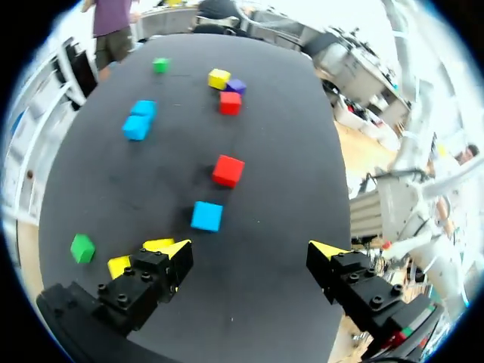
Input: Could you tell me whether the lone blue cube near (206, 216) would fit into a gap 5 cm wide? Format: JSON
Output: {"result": true}
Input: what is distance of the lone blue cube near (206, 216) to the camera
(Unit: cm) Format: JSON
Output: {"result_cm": 17.3}
